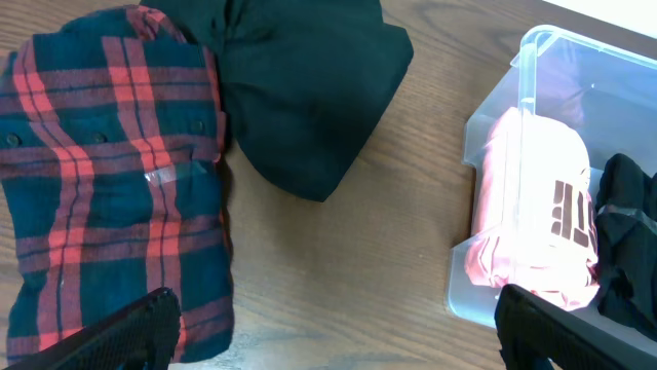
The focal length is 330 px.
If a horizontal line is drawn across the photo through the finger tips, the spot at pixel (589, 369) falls below it.
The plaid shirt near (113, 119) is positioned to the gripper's left.
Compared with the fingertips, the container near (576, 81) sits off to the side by 24.1 cm right.
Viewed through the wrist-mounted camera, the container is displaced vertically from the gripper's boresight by 2.2 cm up.
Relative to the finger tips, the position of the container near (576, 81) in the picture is higher.
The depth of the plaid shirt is 26.8 cm.
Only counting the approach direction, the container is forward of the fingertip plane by 26.5 cm.
